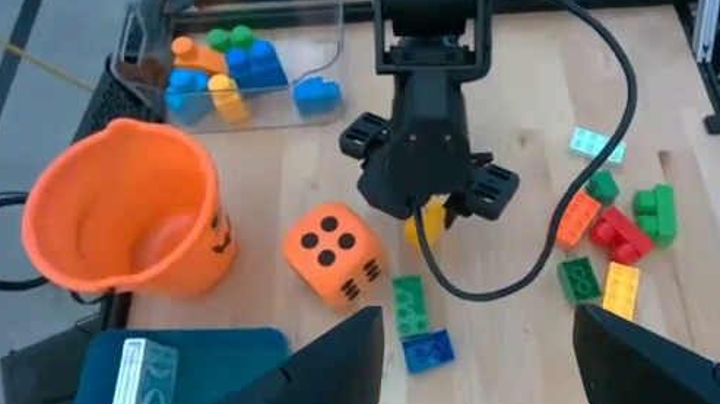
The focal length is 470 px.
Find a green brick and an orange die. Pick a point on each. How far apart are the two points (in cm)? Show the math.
Green brick: pixel (414, 325), depth ≈ 48.3 cm
Orange die: pixel (332, 247), depth ≈ 45.6 cm
Offset in the image plane ≈ 11.2 cm
Depth offset = 48.3 - 45.6 = 2.7 cm
Distance = √(offset in the image plane² + depth offset²) = √(11.2² + 2.7²) = 11.5 cm
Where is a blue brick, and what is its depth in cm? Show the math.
Location: (430, 350)
Edge pixels: (405, 357), (452, 346)
Span in pixels = √((452 - 405)² + (357 - 346)²) = 48 px
Actual span ≈ 4.8 cm
Depth = focal length · actual span / span in pixels = 470 · 4.8 / 48 = 47.0 cm
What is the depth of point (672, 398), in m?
0.068
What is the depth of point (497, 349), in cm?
49.4
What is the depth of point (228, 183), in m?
0.576
